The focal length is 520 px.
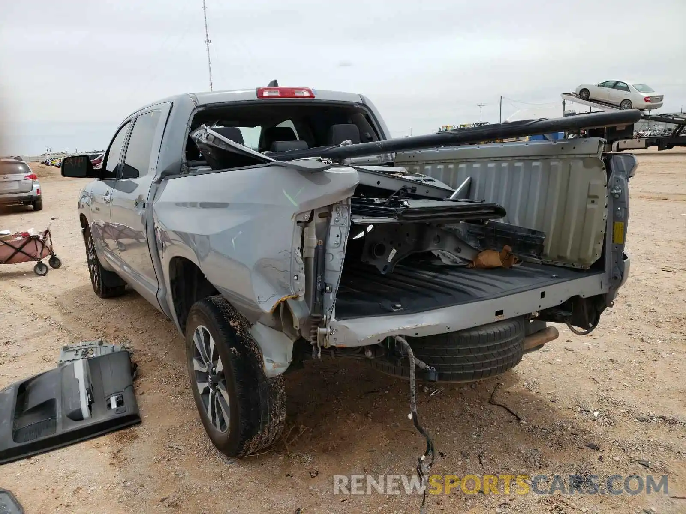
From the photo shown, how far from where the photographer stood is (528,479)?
8.55ft

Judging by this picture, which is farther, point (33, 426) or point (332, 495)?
point (33, 426)

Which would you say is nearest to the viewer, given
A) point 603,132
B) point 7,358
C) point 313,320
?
point 313,320

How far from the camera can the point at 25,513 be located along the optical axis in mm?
2500

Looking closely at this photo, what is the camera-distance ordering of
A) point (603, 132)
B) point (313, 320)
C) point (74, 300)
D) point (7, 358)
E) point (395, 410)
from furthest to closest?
point (74, 300) > point (7, 358) > point (395, 410) > point (603, 132) > point (313, 320)

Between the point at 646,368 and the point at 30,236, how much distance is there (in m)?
7.38

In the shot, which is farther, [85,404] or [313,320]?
[85,404]

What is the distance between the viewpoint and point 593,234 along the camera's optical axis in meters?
2.91

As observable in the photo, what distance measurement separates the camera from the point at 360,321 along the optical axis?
2.33m

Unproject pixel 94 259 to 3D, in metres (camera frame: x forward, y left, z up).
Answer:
(5.89, 2.84, -0.03)

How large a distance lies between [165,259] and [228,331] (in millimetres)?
887

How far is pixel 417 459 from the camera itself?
2.81m

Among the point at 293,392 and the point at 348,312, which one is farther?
the point at 293,392

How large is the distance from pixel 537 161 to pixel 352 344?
1.73 meters

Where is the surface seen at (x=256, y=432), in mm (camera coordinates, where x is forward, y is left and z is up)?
(2584, 435, -880)

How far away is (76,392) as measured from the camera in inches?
129

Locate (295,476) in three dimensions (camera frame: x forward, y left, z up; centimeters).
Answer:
(268, 25, -114)

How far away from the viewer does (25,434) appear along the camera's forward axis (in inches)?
119

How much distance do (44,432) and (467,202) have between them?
2.86 meters

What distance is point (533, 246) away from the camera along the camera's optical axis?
10.7ft

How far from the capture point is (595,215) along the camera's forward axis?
2.88m

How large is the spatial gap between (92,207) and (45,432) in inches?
104

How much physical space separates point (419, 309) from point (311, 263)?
0.60 m
